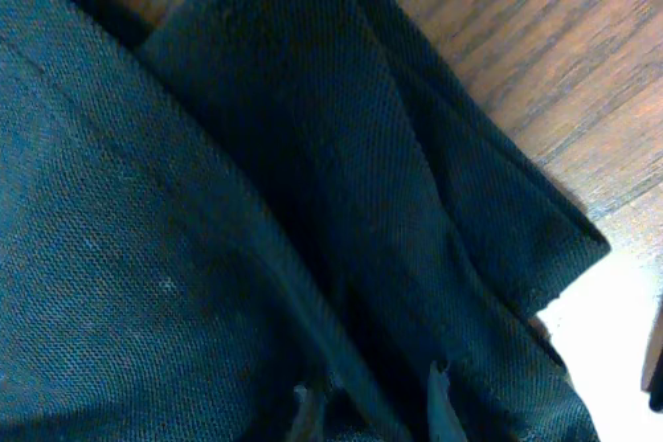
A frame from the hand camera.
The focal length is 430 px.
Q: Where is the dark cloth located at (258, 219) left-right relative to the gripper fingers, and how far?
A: Left: 2.3 cm.
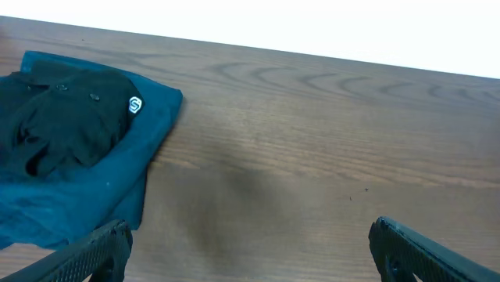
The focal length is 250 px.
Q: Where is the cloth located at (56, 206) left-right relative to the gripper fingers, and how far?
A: Left: 21.4 cm.
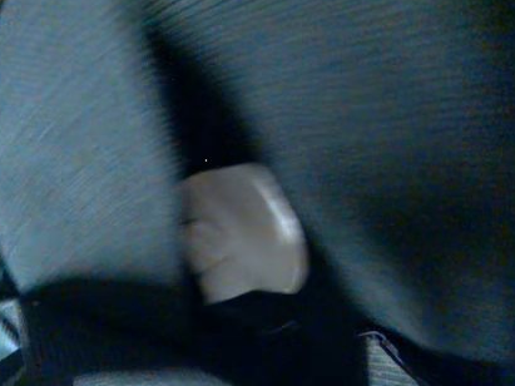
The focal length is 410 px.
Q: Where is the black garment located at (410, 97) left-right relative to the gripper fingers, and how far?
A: Right: 3.3 cm.
